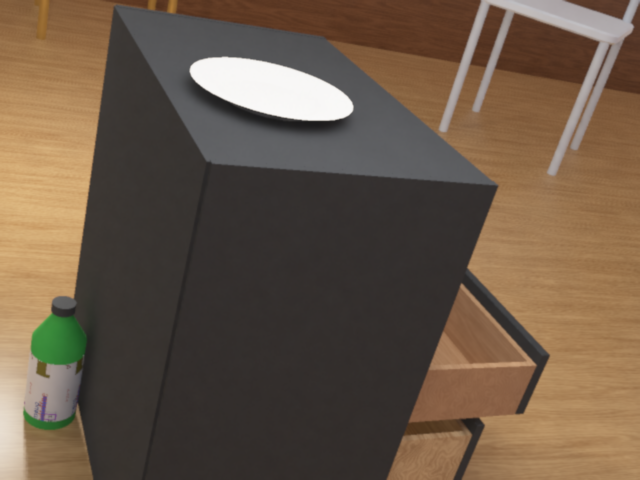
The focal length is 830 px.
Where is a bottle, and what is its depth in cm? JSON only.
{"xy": [55, 368], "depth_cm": 106.4}
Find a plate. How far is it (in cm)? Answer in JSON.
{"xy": [271, 89], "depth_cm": 87.9}
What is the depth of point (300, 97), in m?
0.880
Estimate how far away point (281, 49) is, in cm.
105.0
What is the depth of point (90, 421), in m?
1.082
